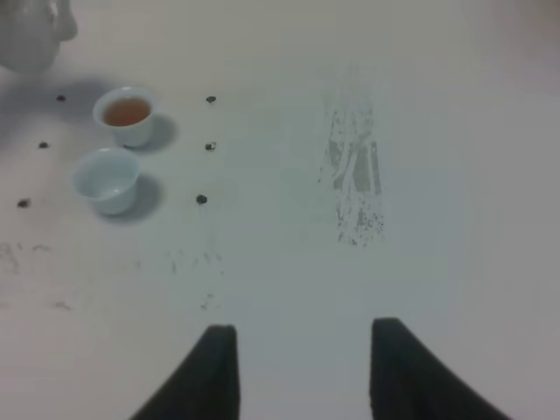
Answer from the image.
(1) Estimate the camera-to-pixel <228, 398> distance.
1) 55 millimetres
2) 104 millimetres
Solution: 2)
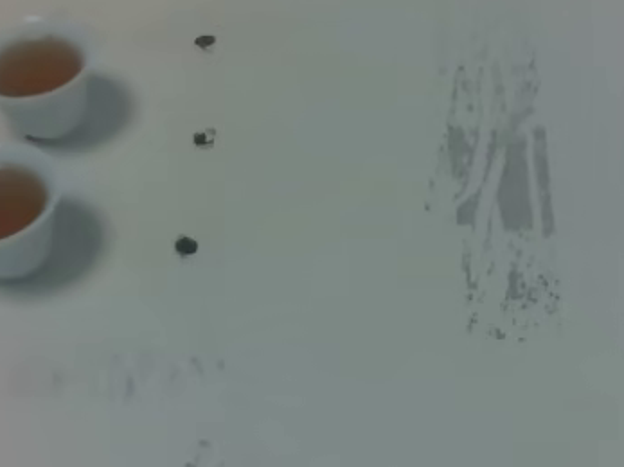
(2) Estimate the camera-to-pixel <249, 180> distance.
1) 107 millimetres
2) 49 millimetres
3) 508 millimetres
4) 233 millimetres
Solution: 3)
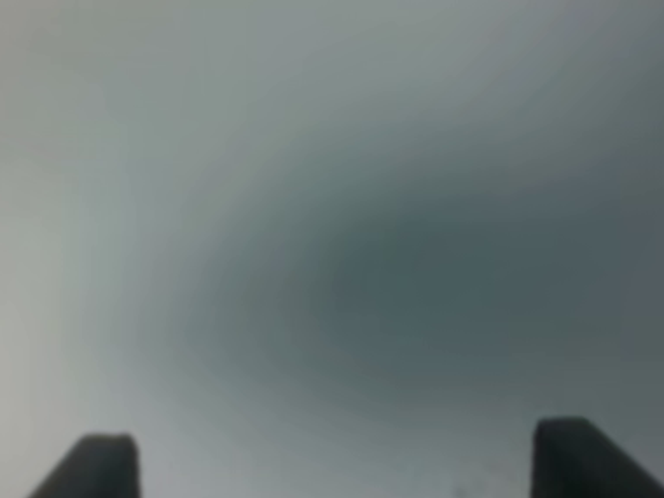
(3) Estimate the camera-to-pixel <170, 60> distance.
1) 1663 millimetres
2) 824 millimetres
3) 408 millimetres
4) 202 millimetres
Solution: 4)
